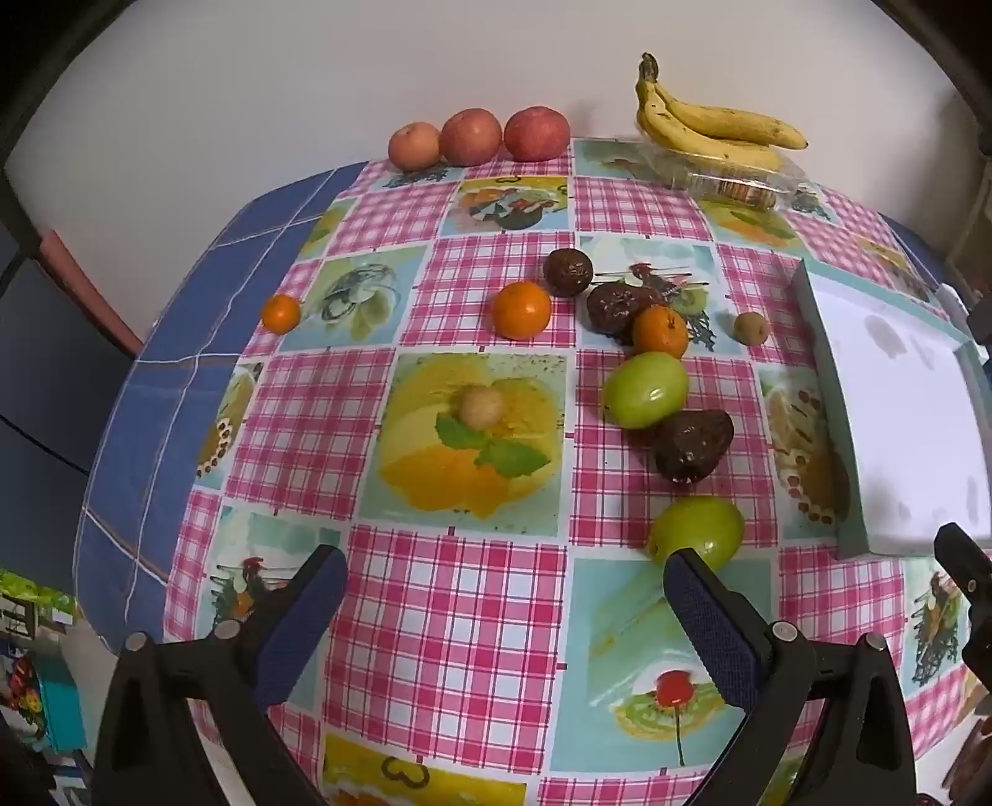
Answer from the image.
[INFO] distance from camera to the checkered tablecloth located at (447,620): 17.4 cm.
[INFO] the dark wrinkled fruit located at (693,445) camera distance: 16.8 cm.
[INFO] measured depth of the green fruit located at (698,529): 14.9 cm.
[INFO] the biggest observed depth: 22.1 cm.
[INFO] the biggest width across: 3.9 cm.
